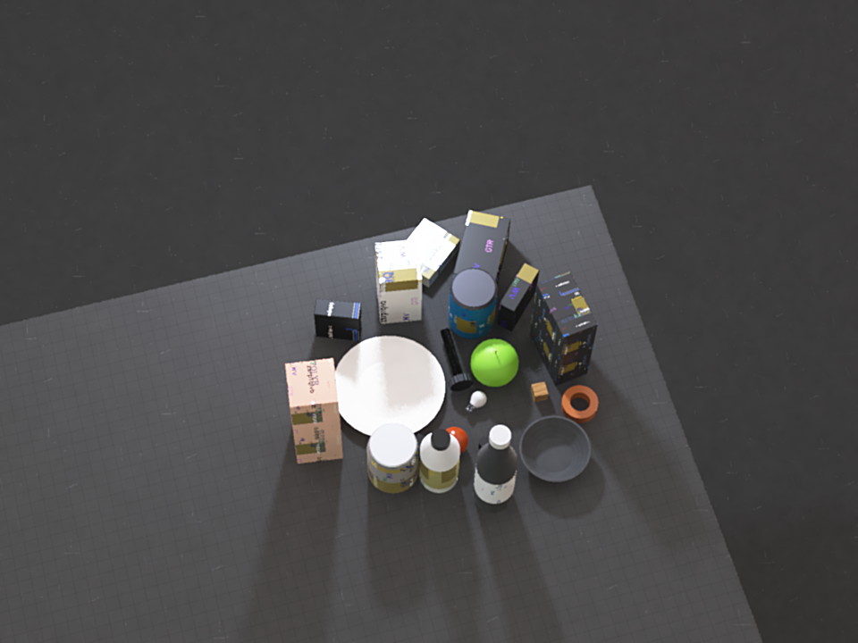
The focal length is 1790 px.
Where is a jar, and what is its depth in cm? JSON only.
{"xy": [392, 457], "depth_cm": 263.7}
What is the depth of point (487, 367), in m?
2.75
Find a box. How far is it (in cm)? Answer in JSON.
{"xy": [399, 281], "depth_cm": 273.5}
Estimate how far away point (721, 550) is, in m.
2.69
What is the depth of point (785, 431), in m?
3.68
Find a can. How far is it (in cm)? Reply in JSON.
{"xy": [472, 303], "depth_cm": 275.0}
